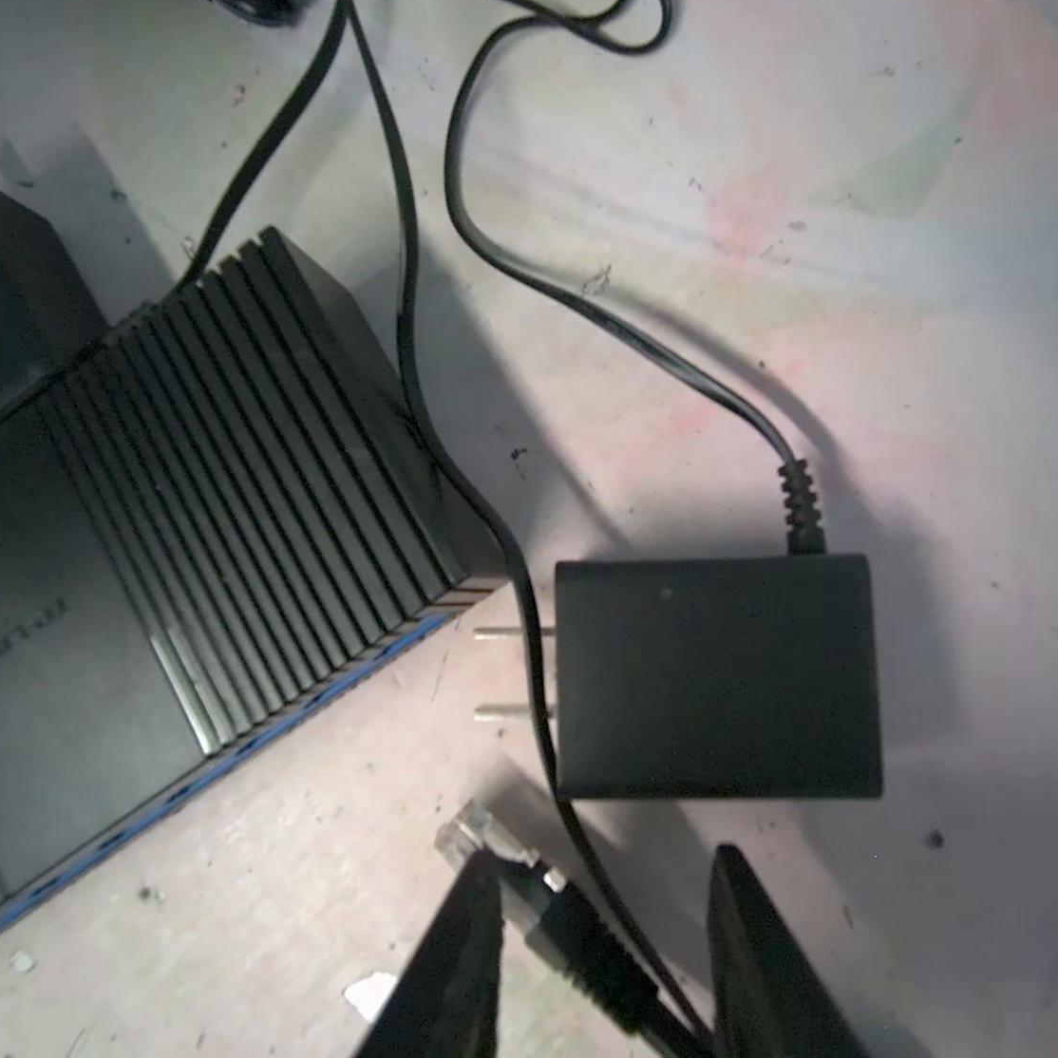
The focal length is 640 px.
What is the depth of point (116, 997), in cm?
12.5
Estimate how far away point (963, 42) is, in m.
0.130
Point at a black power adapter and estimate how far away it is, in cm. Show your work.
Position in the image: (716, 660)
Edge pixels: (557, 679), (876, 675)
Size in pixels = √((876 − 557)² + (679 − 675)²) = 319 px
Physical size ≈ 4.8 cm
Distance from the camera = focal length × physical size ÷ size in pixels = 640 × 4.8 ÷ 319 = 9.6 cm
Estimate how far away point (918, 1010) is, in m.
0.114
